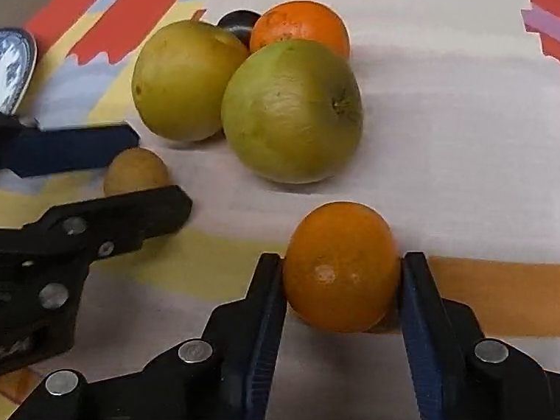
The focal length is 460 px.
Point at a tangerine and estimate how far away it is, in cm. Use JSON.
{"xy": [340, 273], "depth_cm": 10.4}
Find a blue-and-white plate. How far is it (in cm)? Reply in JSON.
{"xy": [9, 47], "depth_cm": 26.0}
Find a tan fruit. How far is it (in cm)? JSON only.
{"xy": [135, 170], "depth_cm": 15.2}
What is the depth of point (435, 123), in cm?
17.8
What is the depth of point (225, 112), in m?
0.15
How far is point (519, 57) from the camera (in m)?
0.20
